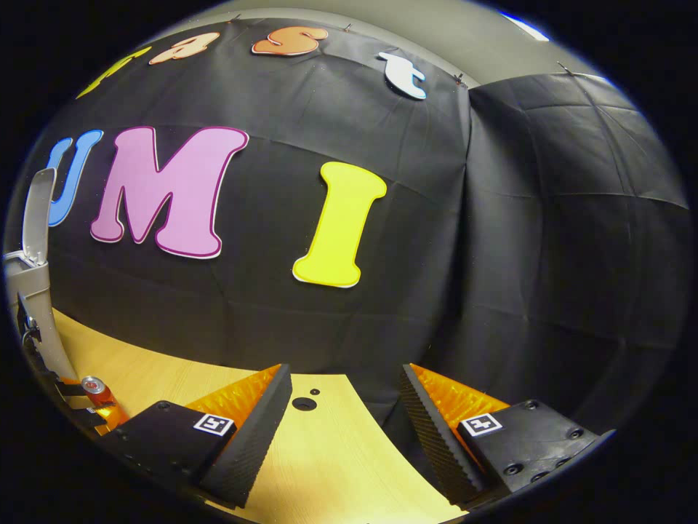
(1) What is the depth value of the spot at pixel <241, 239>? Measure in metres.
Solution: 0.446
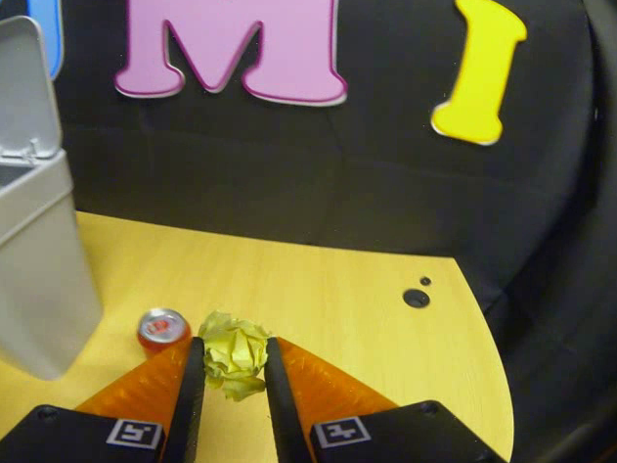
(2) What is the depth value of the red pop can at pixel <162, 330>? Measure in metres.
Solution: 0.301
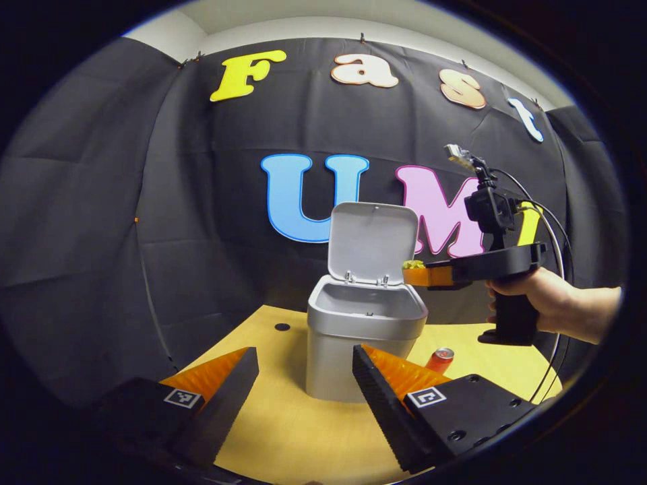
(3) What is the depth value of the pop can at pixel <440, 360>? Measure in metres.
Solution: 0.404
